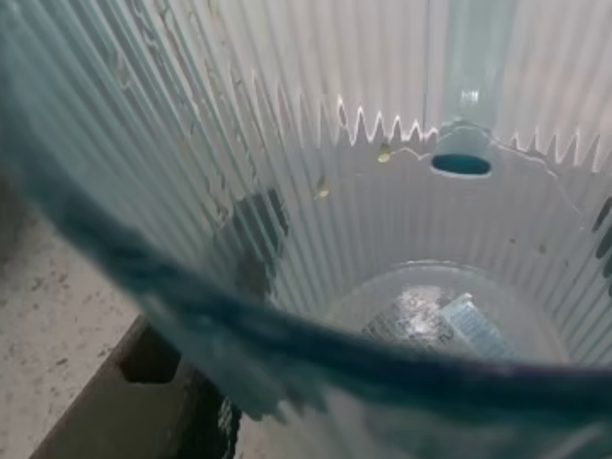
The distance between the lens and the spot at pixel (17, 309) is two hundred sixty-seven millimetres.
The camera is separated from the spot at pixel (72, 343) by two hundred fifty-seven millimetres.
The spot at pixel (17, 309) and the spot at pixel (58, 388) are forty-six millimetres apart.
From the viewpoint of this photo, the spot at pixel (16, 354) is two hundred fifty-three millimetres away.
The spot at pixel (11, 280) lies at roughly two hundred seventy-seven millimetres from the camera.
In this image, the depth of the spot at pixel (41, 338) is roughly two hundred fifty-eight millimetres.
